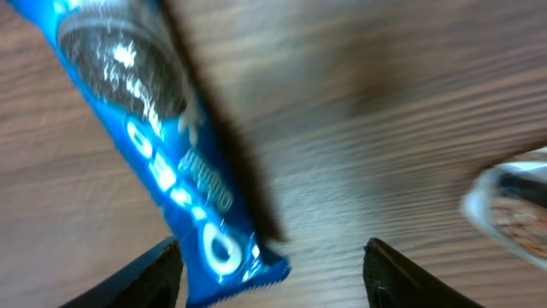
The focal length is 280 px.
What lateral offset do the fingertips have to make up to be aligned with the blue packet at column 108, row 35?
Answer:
left 0.061 m
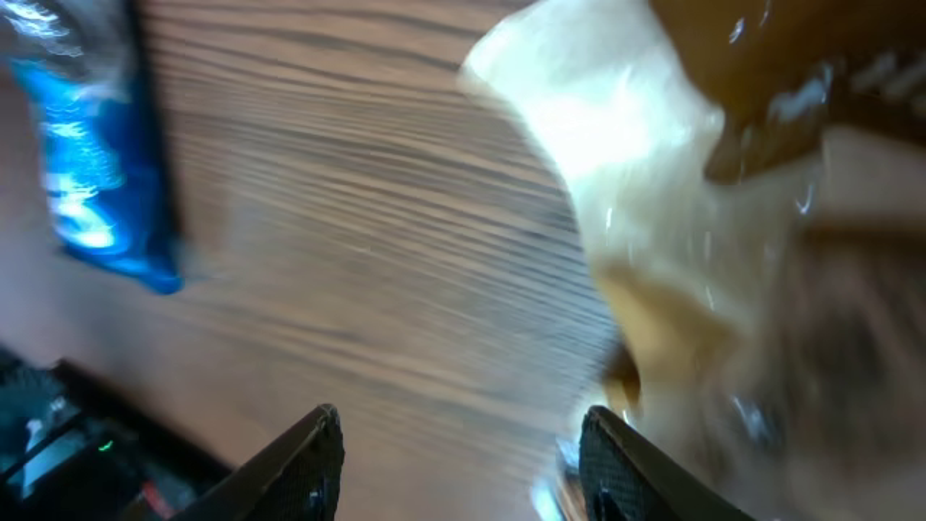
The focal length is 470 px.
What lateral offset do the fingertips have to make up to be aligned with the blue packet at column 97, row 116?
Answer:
left 0.146 m
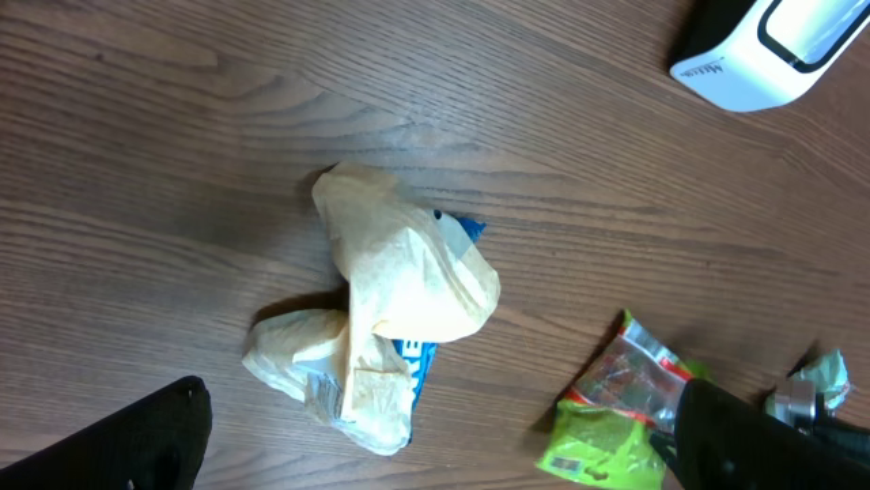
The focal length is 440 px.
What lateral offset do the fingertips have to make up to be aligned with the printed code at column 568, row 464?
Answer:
right 0.124 m
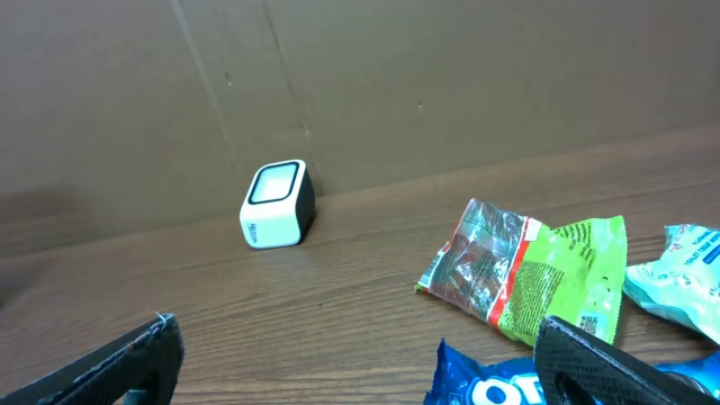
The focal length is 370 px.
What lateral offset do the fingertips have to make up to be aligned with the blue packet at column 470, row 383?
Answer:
right 0.071 m
